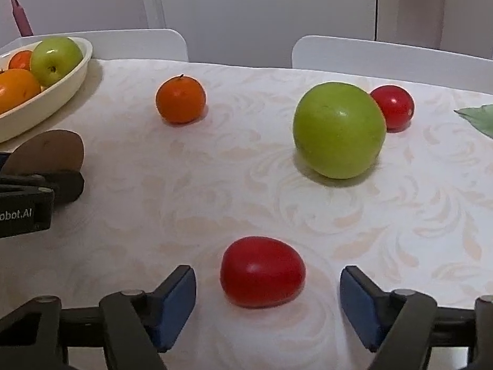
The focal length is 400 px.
Input: Which side of centre, left or right, is the only one the green apple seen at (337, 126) is absent from?
A) right
B) left
Output: B
Input: If fog creeps into the image from the bottom edge, which of the small red tomato seen at (264, 271) or the green apple is swallowed first?
A) the green apple
B) the small red tomato
Output: B
Input: To look directly at the green apple, should a person facing the camera head-on turn left or right?
A) right
B) left
Output: B
